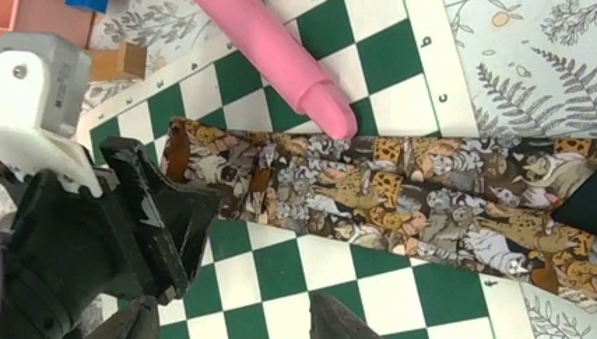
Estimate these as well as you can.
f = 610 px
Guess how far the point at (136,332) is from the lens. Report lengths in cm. About 11.2 cm from the camera.
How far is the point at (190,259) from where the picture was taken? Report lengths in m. Looks like 0.358 m.
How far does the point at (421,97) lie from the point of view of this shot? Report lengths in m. Roughly 0.381 m.
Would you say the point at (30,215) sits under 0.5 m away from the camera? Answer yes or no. yes
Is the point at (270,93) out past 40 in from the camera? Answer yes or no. no
